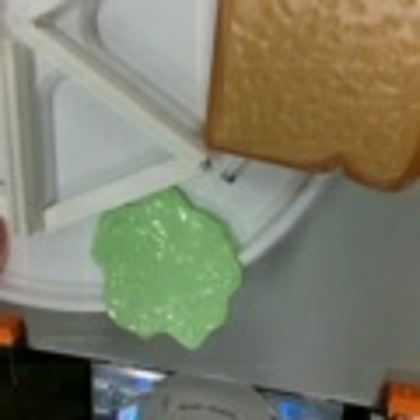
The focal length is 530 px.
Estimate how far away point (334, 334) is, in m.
0.352
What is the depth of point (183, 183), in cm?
23.2
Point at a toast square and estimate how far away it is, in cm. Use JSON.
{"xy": [320, 89], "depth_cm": 18.6}
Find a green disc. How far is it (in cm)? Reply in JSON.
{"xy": [169, 267], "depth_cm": 24.0}
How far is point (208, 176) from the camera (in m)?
0.229
